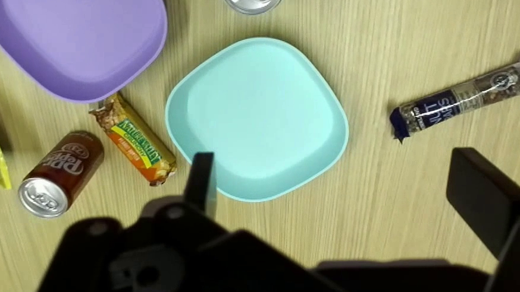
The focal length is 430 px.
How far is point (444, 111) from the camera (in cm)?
47.1
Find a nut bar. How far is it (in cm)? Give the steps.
Pixel: (137, 142)
Edge pixels: (103, 101), (167, 177)
Size in the image = sqrt((167 - 103)**2 + (177 - 101)**2) = 99 px
Real size ~ 11.9 cm
Distance = focal length * real size / size in the image = 430 * 11.9 / 99 = 51.7 cm
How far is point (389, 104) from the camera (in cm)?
49.5
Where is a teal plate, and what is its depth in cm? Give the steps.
Pixel: (253, 109)
Edge pixels: (212, 56), (299, 186)
Size in the image = sqrt((299 - 212)**2 + (186 - 56)**2) = 156 px
Real size ~ 18.7 cm
Distance = focal length * real size / size in the image = 430 * 18.7 / 156 = 51.5 cm
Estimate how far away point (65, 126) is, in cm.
54.3
